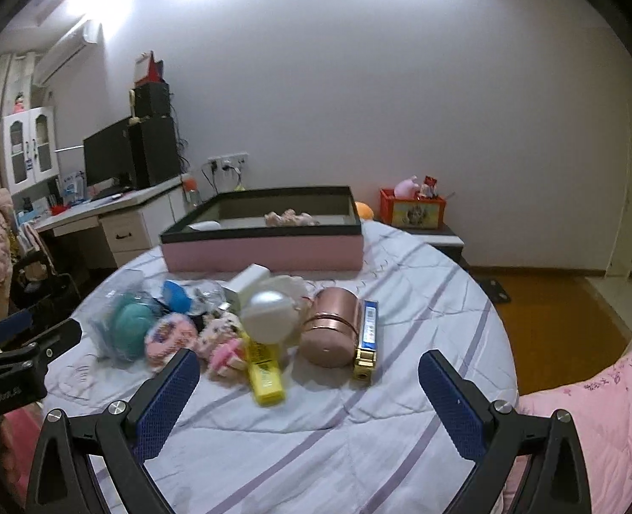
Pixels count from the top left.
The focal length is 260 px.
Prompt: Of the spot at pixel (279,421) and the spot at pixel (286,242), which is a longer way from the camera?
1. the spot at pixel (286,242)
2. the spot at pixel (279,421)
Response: 1.

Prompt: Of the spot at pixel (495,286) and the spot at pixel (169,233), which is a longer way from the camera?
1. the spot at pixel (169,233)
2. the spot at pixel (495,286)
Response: 2.

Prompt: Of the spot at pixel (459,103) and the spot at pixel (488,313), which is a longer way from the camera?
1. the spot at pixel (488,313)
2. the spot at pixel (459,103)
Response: 2.

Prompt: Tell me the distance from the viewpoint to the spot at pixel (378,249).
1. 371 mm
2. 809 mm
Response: 1.

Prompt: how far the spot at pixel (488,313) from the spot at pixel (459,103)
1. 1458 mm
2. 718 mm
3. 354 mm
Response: 1.

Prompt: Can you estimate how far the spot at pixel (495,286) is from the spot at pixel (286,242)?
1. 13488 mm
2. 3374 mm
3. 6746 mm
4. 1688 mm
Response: 4.

